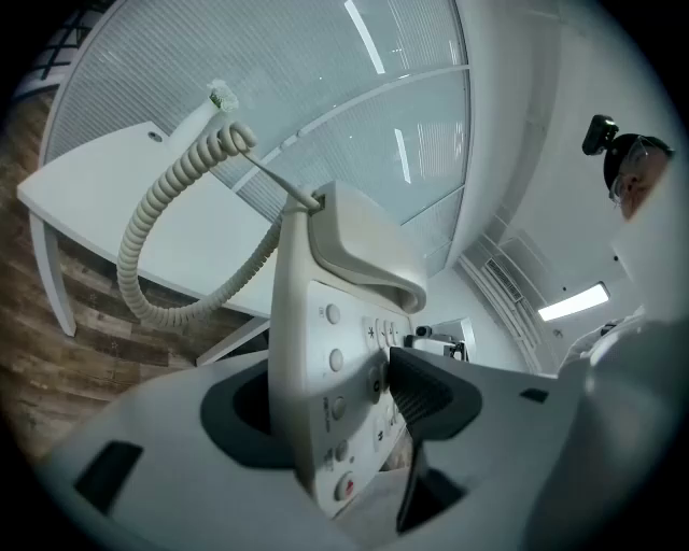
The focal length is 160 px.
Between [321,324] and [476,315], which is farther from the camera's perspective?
[476,315]

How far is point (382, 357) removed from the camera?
0.09 m

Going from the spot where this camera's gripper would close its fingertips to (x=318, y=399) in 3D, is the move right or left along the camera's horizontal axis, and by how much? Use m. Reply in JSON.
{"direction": "left", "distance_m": 0.018}

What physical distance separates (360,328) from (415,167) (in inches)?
49.59

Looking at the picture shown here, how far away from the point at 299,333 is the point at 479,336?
3.79 metres

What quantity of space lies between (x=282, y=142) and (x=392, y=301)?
826 mm

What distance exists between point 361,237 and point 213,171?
86.2cm

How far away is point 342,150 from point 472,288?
3.58m

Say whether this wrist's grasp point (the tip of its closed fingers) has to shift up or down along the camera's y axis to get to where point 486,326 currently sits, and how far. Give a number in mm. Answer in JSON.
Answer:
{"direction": "down", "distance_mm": 989}

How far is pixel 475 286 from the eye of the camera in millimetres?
2895

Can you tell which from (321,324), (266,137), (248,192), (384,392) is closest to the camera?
(321,324)

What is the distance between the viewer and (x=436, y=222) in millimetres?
1625

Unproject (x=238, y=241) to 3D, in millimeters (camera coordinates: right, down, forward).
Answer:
(-373, -114, 502)

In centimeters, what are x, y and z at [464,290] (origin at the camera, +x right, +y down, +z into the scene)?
(248.9, 33.2, 294.3)

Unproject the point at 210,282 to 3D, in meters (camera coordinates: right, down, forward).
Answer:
(-0.334, 0.021, 0.334)

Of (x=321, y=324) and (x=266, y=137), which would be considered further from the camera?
(x=266, y=137)

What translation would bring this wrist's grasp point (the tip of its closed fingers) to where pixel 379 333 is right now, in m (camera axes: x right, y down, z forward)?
(0.013, -0.017, -0.015)

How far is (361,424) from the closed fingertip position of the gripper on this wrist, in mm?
51

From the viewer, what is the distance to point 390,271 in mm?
82

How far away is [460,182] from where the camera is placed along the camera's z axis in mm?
1246

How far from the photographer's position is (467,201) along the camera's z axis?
1523 mm

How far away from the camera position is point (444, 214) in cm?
157.0

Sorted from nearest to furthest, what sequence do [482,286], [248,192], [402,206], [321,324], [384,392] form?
[321,324]
[384,392]
[248,192]
[402,206]
[482,286]

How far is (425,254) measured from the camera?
216.7 cm

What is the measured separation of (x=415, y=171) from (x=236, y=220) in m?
1.14

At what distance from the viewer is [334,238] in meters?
0.07

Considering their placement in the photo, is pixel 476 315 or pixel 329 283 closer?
pixel 329 283
